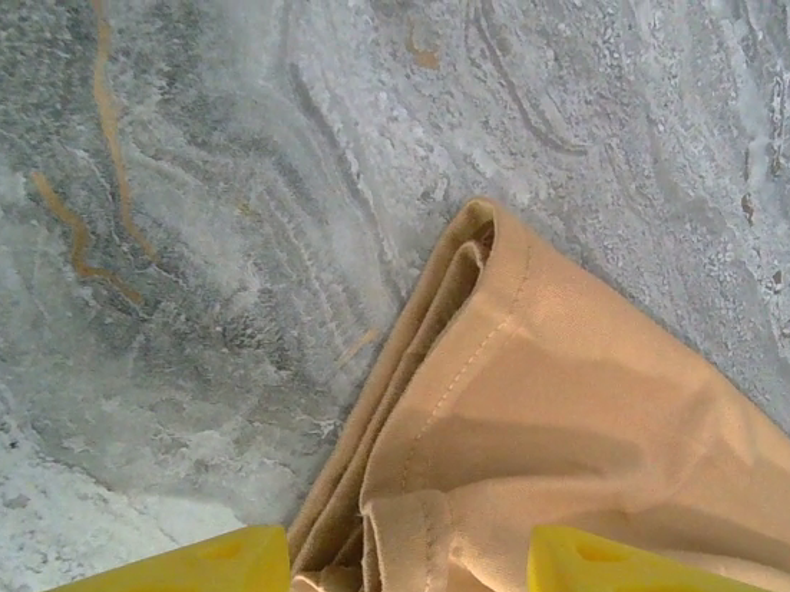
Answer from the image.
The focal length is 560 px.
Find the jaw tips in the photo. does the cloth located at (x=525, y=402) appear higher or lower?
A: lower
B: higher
B
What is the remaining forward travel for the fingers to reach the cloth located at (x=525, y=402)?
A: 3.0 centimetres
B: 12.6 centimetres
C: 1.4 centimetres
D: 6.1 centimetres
D
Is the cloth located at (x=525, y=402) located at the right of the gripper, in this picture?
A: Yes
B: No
A
